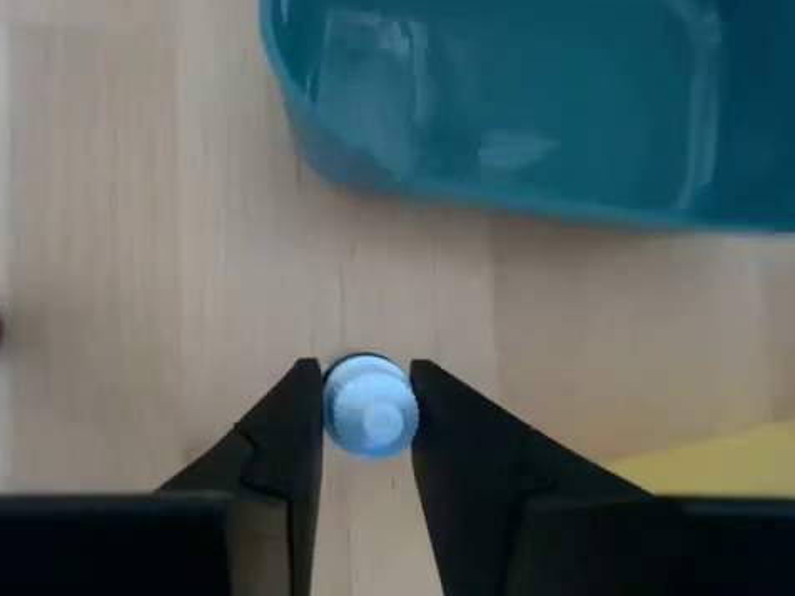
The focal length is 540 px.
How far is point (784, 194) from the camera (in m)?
0.15
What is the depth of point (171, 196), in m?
0.16
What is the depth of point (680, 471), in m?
0.17
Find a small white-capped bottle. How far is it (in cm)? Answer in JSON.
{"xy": [368, 404], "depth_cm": 8.8}
